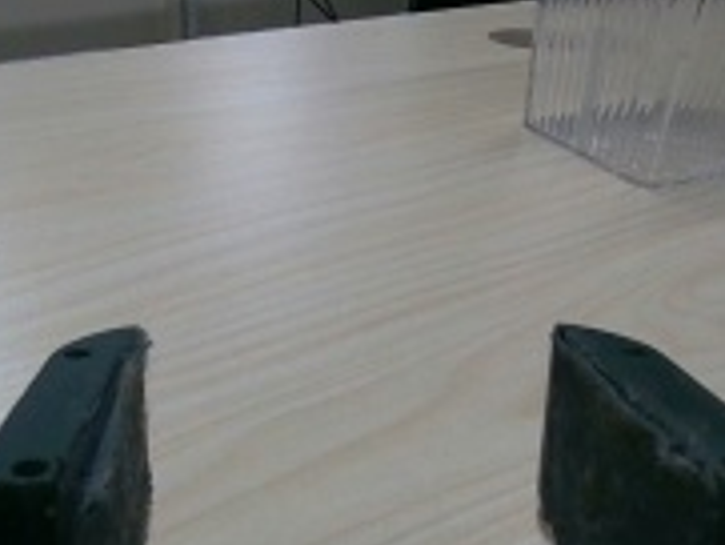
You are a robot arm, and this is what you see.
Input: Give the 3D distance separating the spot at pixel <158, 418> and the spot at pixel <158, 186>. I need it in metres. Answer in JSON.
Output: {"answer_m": 0.136}
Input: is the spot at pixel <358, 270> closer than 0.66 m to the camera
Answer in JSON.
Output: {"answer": true}
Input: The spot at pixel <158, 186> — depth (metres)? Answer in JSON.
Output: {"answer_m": 0.316}
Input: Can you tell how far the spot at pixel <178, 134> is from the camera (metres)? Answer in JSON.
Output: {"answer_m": 0.363}
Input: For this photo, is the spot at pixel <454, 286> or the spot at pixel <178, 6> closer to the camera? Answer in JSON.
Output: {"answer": "spot at pixel <454, 286>"}
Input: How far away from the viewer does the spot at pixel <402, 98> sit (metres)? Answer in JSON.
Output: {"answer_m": 0.425}
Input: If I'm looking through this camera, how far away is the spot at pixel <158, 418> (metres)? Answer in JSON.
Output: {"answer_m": 0.200}
